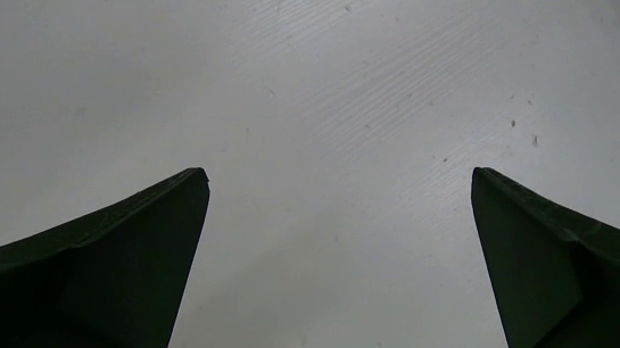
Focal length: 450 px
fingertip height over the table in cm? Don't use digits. Twenty centimetres.
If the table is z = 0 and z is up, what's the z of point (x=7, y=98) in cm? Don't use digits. Zero centimetres.
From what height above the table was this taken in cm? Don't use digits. Thirty-four centimetres.
